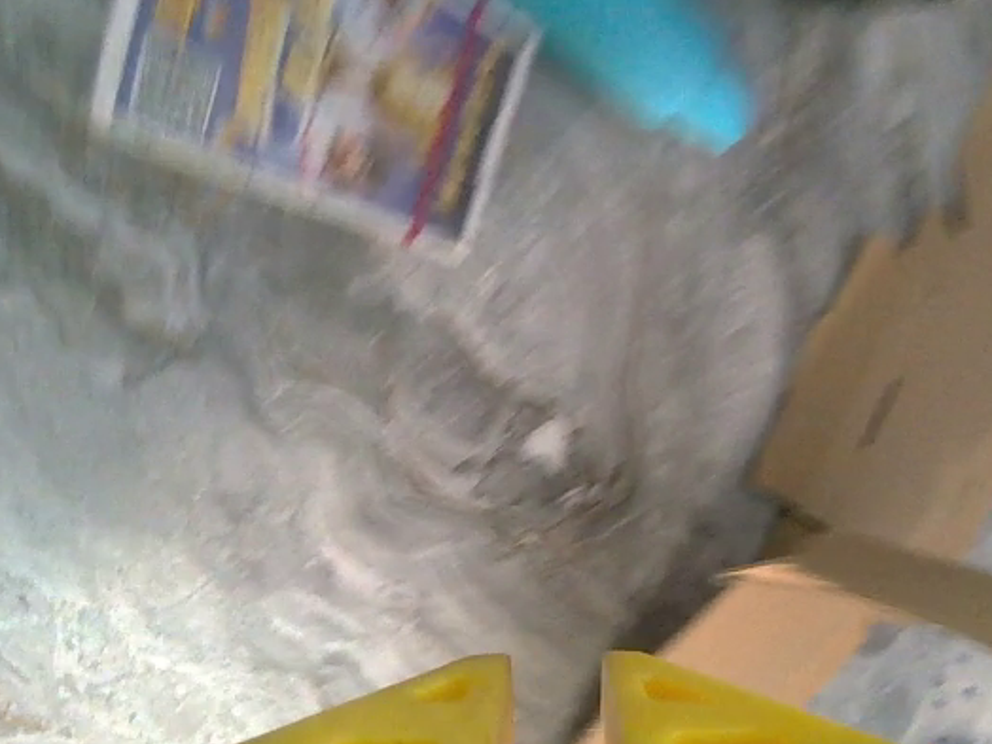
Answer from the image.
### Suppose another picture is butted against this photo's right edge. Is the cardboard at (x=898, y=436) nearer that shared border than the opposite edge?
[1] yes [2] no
1

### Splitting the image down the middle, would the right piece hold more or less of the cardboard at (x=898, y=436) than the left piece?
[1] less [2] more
2

